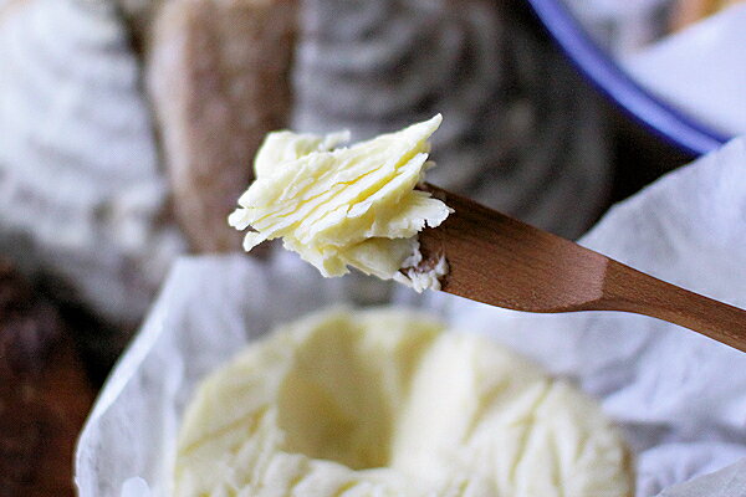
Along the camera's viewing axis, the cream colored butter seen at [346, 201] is 0.262 m out.
